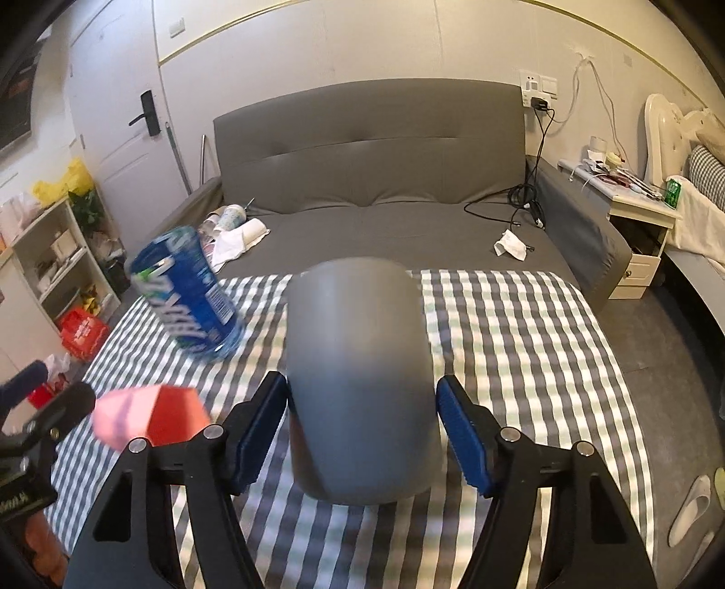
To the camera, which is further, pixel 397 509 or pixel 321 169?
pixel 321 169

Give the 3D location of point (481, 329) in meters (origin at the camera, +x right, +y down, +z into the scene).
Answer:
(0.099, 0.021, 0.217)

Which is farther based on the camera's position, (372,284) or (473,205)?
(473,205)

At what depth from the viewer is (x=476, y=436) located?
0.231 feet

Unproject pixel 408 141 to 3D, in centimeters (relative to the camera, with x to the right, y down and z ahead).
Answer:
(14.9, -53.7, 80.3)

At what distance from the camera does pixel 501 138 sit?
73.9 cm

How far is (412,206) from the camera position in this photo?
0.884 m

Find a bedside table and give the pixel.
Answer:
[639,235]

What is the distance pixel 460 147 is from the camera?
784 millimetres

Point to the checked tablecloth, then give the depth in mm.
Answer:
(521, 354), 194 mm

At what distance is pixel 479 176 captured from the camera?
823 mm

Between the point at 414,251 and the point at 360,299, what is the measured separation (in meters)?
0.614

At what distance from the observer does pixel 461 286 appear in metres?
0.253

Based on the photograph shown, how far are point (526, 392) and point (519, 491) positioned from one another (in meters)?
0.147

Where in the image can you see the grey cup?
[360,376]

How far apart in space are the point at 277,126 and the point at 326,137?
7.66 inches

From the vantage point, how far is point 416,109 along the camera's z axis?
2.433 feet

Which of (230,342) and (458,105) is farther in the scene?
(458,105)

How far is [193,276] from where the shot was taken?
0.583 ft

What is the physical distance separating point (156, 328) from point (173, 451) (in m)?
0.285
